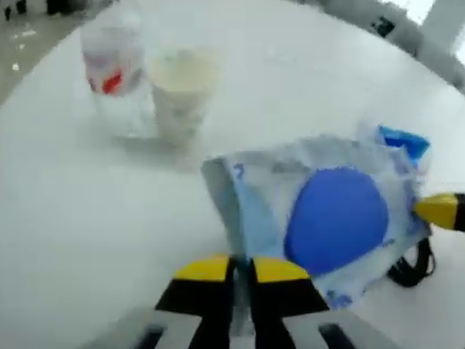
Suppose the image is mirrored top-to-bottom; is the blue wipes packet near (404, 138) then positioned lower in it than the tissue pack?
Answer: yes
If I exchange the positions of the paper cup and the blue wipes packet near (404, 138), which way does the blue wipes packet near (404, 138) travel in this photo, right or left?
Answer: left
If the blue wipes packet near (404, 138) were pushed sideways until it fit snugly against the bottle near (115, 71), which way would it travel in the photo, right or left?
Answer: left
To bring the bottle near (115, 71) to the middle of the view, should the image content be dragged left or right?
Answer: right
Which way in the image would the paper cup need to slide to cover the tissue pack, left or right?
Answer: right
With x increasing rightward, is the step dx from the tissue pack to the image centre positive?
Answer: no
